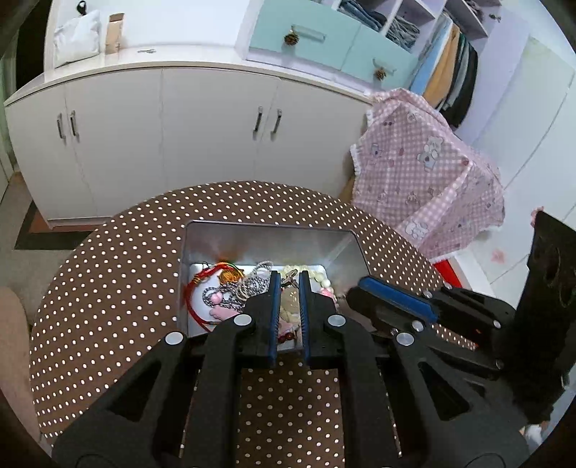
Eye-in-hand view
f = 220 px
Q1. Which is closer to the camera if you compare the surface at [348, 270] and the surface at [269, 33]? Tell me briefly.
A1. The surface at [348, 270] is closer.

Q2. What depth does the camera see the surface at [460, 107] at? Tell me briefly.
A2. Roughly 82.3 cm.

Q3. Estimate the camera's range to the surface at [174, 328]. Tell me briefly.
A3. The surface at [174, 328] sits about 14.8 cm away.

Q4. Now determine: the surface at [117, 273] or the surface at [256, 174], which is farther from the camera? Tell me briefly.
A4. The more distant is the surface at [256, 174].

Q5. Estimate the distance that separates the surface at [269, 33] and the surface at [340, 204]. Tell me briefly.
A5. I get 63.6 cm.

